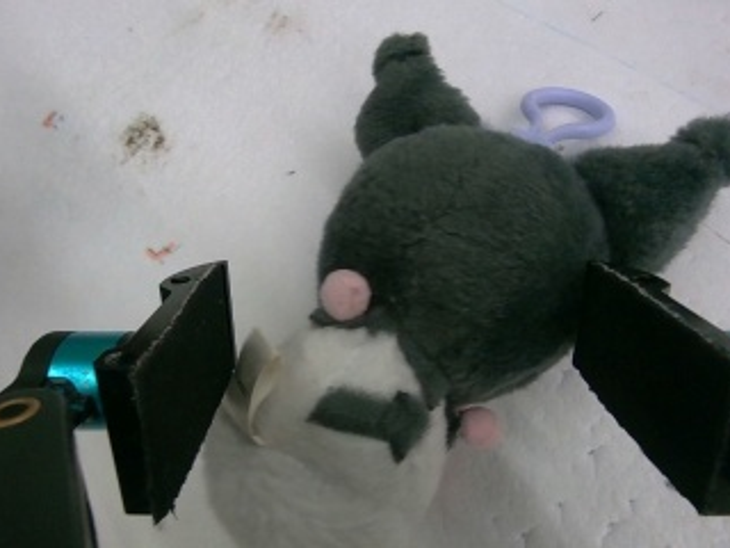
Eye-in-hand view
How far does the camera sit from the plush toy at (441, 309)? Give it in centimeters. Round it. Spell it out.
Eight centimetres
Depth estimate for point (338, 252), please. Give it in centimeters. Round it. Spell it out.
Nine centimetres
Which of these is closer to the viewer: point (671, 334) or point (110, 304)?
Point (671, 334)
